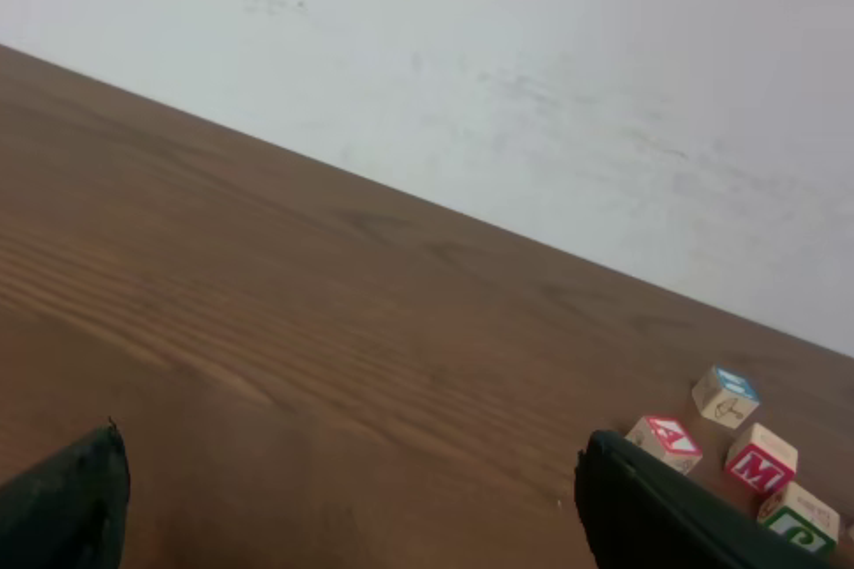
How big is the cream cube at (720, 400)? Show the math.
Actual span ≈ 4.0 cm
Opposite edges: (705, 416), (742, 379)
Apparent span = √((742 − 705)² + (416 − 379)²) = 52 px
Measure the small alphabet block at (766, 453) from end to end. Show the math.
Actual span ≈ 4.0 cm
Opposite edges: (746, 484), (779, 436)
Apparent span = √((779 − 746)² + (484 − 436)²) = 58 px
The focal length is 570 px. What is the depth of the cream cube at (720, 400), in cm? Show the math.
Depth = focal length × actual span ÷ apparent span = 570 × 4.0 ÷ 52 = 43.8 cm
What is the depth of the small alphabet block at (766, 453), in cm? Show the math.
Depth = focal length × actual span ÷ apparent span = 570 × 4.0 ÷ 58 = 39.3 cm
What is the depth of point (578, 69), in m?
0.53
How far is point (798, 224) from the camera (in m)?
0.57
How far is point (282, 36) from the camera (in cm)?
55.3
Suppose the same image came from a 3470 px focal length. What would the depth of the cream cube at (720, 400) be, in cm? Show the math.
Depth = focal length × actual span ÷ apparent span = 3470 × 4.0 ÷ 52 = 266.9 cm
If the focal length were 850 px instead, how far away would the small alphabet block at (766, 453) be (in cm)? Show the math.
Depth = focal length × actual span ÷ apparent span = 850 × 4.0 ÷ 58 = 58.6 cm
